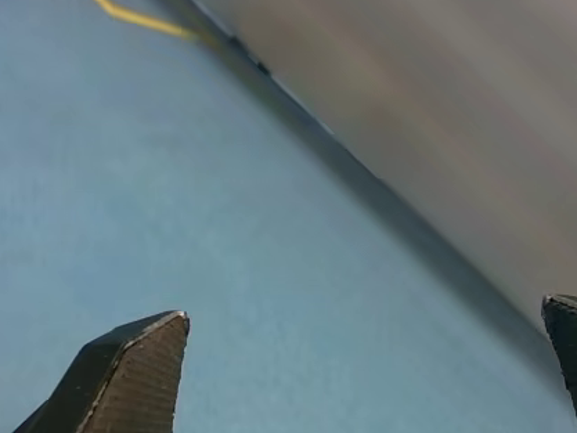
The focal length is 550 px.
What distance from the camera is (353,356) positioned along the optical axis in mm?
325

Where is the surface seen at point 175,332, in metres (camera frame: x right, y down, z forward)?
(-0.020, 0.021, 0.097)

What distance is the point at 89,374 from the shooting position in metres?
0.072

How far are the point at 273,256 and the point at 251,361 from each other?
103 mm

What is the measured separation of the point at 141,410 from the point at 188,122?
0.356m

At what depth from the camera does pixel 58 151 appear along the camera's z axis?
0.937 feet

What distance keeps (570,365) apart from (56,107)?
0.299 meters

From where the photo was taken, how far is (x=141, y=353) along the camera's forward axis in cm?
8.2

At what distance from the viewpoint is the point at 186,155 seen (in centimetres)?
37.6

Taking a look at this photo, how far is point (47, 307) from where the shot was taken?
207mm

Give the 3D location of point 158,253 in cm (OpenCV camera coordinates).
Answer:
(-6.5, 1.9, 27.6)

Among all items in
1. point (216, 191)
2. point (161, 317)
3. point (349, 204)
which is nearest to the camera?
point (161, 317)

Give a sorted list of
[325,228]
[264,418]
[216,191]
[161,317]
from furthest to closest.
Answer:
[325,228] → [216,191] → [264,418] → [161,317]

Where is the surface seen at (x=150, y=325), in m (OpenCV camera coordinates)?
(-0.022, 0.018, 0.087)

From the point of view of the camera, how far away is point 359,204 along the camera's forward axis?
21.53 inches

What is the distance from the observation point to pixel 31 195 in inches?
9.75

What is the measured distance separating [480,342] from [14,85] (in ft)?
1.364

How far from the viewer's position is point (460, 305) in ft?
1.708

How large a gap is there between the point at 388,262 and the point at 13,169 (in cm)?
31.9

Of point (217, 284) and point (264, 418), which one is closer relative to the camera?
point (264, 418)

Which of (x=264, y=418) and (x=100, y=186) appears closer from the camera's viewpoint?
(x=264, y=418)

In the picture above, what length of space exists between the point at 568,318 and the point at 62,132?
276mm

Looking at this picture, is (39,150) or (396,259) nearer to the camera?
(39,150)
